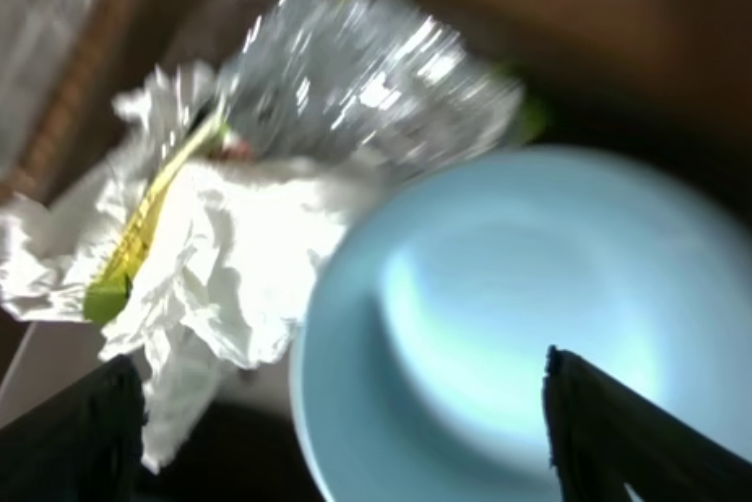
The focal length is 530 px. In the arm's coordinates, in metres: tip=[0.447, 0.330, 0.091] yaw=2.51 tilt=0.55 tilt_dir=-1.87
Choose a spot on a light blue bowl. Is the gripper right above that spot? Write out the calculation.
Light blue bowl: pixel (544, 247)
Going straight down, the gripper lands at: (379, 335)
Error right in the picture ≈ 0.052 m
Error up in the picture ≈ 0.028 m
Picture right, in the arm's axes = (cos(yaw), sin(yaw)) = (cos(2.51), sin(2.51)) = (-0.807, 0.590)
Picture up, in the arm's axes = (-sin(yaw), cos(yaw)) = (-0.590, -0.807)
Move = error right * picture right + error up * picture up = 0.052 * (-0.807, 0.590) + 0.028 * (-0.590, -0.807) = (-0.058, 0.008) m
Target = tip + move = (0.447, 0.330) + (-0.058, 0.008) = (0.389, 0.338) m
Distance to move = sqrt((-0.058)^2 + 0.008^2) = 0.059 m
Lined up (within 0.02 m)? 0.059 >= 0.02, so no
